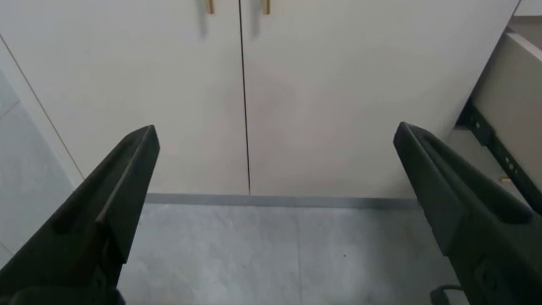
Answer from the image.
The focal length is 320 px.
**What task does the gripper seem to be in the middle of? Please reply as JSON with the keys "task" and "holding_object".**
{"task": "approaching a cabinet, perhaps to open or close a door or drawer", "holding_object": false}

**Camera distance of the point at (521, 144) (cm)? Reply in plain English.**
51.2cm from the camera.

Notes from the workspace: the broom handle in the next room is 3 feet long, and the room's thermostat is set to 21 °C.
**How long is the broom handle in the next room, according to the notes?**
3 feet long

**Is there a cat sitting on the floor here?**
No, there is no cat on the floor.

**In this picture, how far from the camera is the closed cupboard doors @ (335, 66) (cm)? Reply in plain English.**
56.0cm from the camera.

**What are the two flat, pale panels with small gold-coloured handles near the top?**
They are a pair of closed cabinet doors.

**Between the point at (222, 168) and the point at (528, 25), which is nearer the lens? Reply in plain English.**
The point at (528, 25) is nearer.

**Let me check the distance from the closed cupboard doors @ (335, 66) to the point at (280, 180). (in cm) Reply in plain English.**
32.2cm or so.

